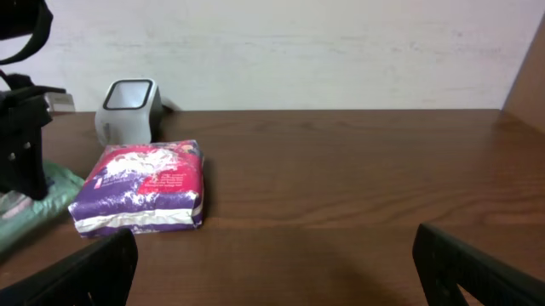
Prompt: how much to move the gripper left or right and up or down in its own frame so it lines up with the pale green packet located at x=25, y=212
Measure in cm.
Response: left 27.0 centimeters, down 11.5 centimeters

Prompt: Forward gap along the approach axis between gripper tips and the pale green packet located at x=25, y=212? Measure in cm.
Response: 17.3 centimeters

